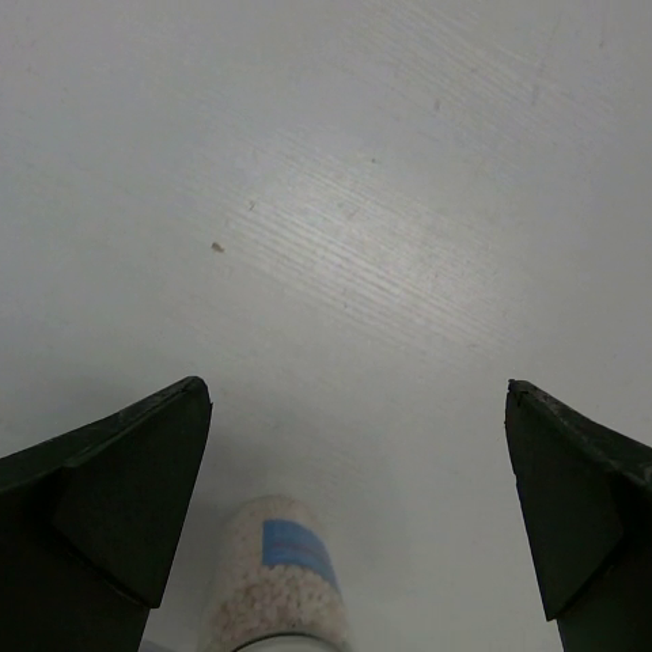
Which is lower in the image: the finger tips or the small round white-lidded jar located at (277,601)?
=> the small round white-lidded jar located at (277,601)
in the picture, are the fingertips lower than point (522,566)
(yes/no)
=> no
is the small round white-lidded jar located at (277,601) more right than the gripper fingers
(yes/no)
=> no
